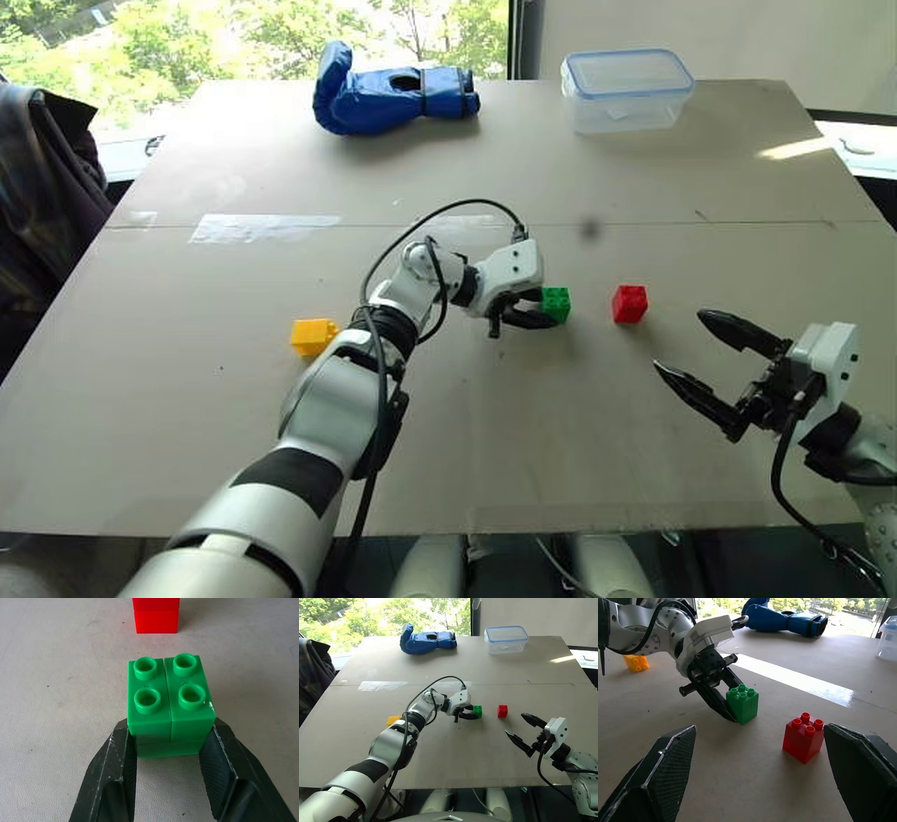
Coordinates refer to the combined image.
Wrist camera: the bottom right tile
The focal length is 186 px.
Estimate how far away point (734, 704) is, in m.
0.23
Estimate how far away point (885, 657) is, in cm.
40.5
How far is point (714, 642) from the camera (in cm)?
21.4
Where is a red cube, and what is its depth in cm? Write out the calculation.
Position in the image: (804, 738)
Edge pixels: (791, 754), (816, 718)
Apparent size = sqrt((816 - 791)**2 + (754 - 718)**2) = 44 px
Real size ~ 4.6 cm
Depth = focal length * real size / apparent size = 186 * 4.6 / 44 = 19.4 cm
